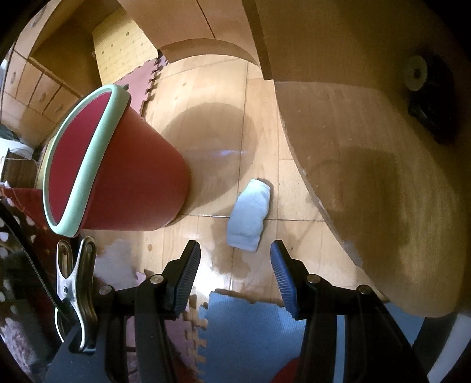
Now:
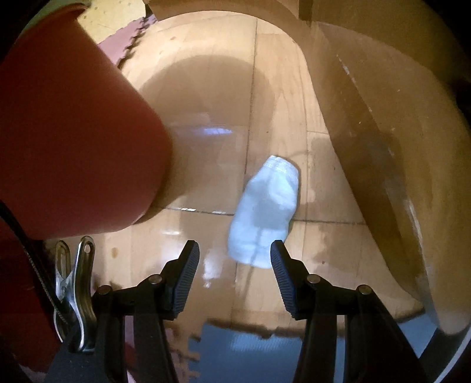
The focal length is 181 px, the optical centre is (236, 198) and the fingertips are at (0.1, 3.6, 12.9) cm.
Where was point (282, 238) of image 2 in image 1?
[260, 230]
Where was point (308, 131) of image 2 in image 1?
[279, 159]
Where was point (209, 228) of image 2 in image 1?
[215, 226]
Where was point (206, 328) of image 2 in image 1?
[212, 296]
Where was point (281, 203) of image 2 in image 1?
[258, 208]
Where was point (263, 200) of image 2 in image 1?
[247, 207]
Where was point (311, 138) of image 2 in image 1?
[281, 164]
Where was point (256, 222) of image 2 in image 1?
[244, 222]
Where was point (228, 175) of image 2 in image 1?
[227, 191]
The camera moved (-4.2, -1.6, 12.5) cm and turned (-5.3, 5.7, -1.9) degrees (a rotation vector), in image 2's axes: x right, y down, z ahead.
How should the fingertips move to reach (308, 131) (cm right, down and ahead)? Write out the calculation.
Match in image 1: (279, 159)
Lens distortion: too large to triangulate
Estimated depth ≈ 21.6 cm
Right of the camera ≈ 9.6 cm
Down from the camera ≈ -8.9 cm
From the fingertips = (right, down, depth) − fingertips = (9.6, -8.9, 21.6) − (0.1, 3.6, 12.9) = (9.5, -12.5, 8.7) cm
Between the fingers? no
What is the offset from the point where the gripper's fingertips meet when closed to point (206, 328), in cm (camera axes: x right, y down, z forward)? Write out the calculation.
Match in image 1: (212, 296)
Lens distortion: too large to triangulate
Estimated depth ≈ 19.6 cm
Right of the camera ≈ -4.1 cm
Down from the camera ≈ 17.6 cm
From the fingertips = (right, down, depth) − fingertips = (-4.1, 17.6, 19.6) − (0.1, 3.6, 12.9) = (-4.2, 14.0, 6.7) cm
Between the fingers? no
